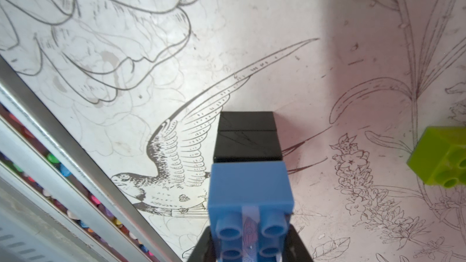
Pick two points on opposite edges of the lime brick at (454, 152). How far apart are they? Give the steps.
Actual size ≈ 3.4 cm
Edge pixels: (454, 127), (454, 185)
Apparent size = 185 - 127 = 58 px
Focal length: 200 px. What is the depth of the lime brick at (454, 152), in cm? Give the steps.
Distance = focal length * actual size / apparent size = 200 * 3.4 / 58 = 11.7 cm
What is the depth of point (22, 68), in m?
0.103
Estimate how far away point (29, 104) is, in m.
0.114
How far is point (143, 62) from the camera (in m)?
0.103
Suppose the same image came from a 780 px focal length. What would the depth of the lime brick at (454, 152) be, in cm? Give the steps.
Distance = focal length * actual size / apparent size = 780 * 3.4 / 58 = 45.7 cm
